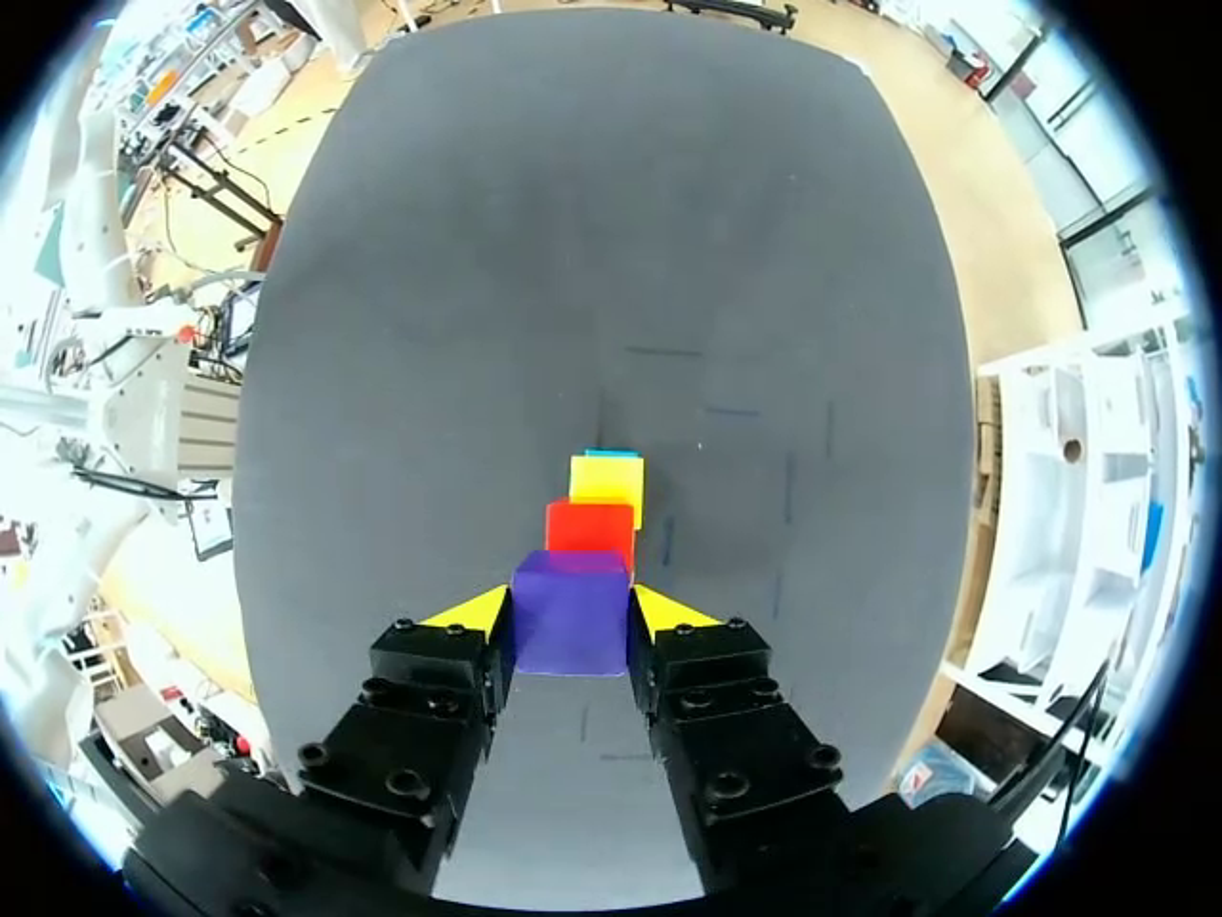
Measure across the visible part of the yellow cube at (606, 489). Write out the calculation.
Physical size ≈ 3.1 cm
Edge pixels: (570, 487), (644, 492)
Size in the image = √((644 - 570)² + (492 - 487)²) = 74 px
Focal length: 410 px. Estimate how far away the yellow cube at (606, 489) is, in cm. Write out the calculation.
Distance = focal length · physical size / size in the image = 410 · 3.1 / 74 = 17.2 cm
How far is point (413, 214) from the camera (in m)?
0.27
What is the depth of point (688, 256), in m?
0.26
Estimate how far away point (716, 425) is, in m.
0.25
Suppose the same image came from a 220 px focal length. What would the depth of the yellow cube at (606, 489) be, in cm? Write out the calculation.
Distance = focal length · physical size / size in the image = 220 · 3.1 / 74 = 9.2 cm
